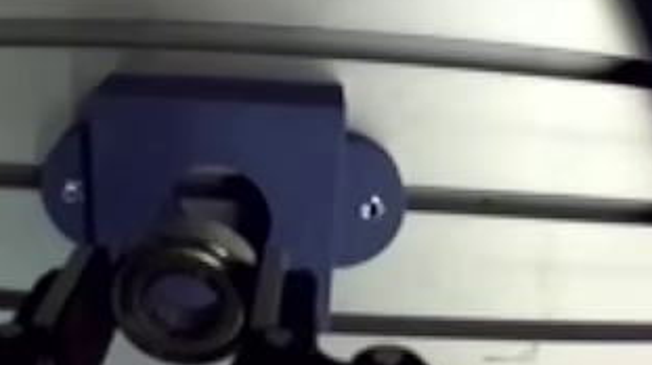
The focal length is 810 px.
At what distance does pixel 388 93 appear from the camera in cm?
25.4

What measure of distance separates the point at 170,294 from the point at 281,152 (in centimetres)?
6.9

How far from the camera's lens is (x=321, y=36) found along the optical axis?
0.827 feet

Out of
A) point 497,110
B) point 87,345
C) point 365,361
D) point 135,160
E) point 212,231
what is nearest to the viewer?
point 365,361

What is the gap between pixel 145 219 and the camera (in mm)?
240

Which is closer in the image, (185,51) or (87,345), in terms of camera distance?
(87,345)

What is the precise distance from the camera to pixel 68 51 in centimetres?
24.6

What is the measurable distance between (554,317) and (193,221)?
162 millimetres

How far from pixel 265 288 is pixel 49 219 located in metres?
0.127

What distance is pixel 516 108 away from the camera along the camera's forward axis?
10.06 inches

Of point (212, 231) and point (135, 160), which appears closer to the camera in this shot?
point (212, 231)

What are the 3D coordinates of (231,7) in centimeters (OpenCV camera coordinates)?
(-2.9, -5.4, 24.1)

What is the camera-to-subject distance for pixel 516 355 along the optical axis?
0.292 m

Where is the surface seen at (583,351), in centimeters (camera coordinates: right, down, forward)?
(9.9, 6.4, 29.2)

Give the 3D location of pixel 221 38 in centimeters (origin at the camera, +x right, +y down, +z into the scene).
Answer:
(-3.3, -4.6, 25.1)

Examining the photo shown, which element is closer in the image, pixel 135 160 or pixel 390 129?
pixel 135 160

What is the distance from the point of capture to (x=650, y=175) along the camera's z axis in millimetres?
265

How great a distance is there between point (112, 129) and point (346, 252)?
0.281 ft

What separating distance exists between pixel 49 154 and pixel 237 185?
0.063 metres

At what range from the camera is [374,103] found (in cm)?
25.5

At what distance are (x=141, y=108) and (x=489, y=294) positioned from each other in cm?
13.8

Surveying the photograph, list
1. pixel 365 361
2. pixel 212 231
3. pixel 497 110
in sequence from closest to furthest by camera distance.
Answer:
pixel 365 361
pixel 212 231
pixel 497 110

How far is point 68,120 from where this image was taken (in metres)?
0.255
